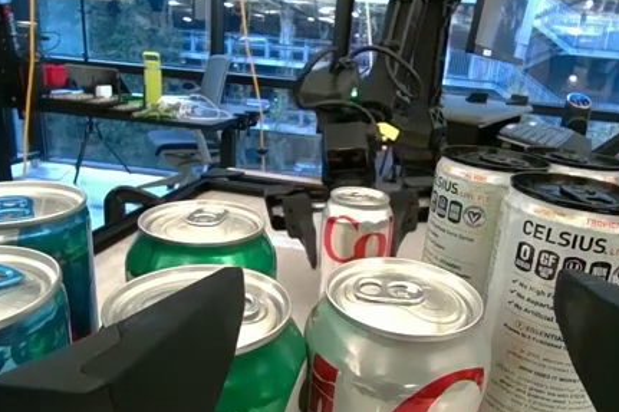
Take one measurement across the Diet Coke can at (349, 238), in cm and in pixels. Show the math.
Actual span ≈ 6.1 cm
Edge pixels: (322, 237), (392, 241)
Apparent span = √((392 − 322)² + (241 − 237)²) = 70 px
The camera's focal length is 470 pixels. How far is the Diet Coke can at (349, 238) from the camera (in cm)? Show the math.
Distance from the camera = focal length × actual span / apparent span = 470 × 6.1 / 70 = 41.0 cm
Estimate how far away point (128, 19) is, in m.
3.359
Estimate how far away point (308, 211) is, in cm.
47.8
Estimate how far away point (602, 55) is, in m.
3.210
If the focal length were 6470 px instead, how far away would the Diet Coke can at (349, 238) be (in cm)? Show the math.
Distance from the camera = focal length × actual span / apparent span = 6470 × 6.1 / 70 = 563.8 cm
